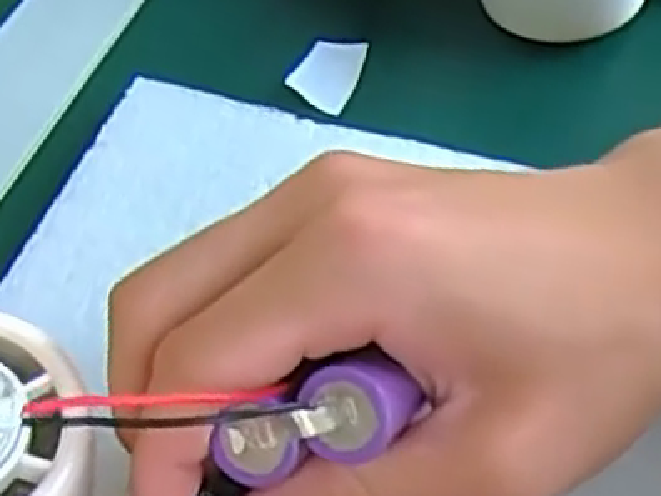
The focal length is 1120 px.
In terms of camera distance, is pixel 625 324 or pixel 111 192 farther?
pixel 111 192

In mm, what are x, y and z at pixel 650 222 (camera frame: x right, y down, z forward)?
(64, -5, 225)

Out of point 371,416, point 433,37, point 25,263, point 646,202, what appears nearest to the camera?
point 371,416

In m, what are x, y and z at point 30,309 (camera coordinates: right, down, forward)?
(-0.079, 0.016, 0.296)

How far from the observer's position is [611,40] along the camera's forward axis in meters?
0.37

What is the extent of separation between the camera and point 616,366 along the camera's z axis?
20.9 centimetres

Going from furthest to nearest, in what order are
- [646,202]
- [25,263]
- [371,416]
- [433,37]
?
[433,37], [25,263], [646,202], [371,416]

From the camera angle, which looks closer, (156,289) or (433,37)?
(156,289)

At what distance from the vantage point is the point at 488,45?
376 mm

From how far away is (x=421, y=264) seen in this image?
19.6cm

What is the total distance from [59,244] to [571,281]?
15.7 centimetres

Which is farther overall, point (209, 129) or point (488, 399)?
point (209, 129)

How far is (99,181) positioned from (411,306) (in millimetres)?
152

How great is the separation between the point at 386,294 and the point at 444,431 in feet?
0.10

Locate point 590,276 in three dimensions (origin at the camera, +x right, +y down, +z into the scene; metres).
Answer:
(0.049, 0.005, 0.209)

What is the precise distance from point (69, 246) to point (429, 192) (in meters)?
0.14

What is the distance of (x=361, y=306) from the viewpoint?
7.69 inches

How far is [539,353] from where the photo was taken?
0.20 metres

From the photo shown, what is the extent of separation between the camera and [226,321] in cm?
19.9

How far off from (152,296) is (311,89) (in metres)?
0.15

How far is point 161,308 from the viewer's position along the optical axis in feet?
0.70

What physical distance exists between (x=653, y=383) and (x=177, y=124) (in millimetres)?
173
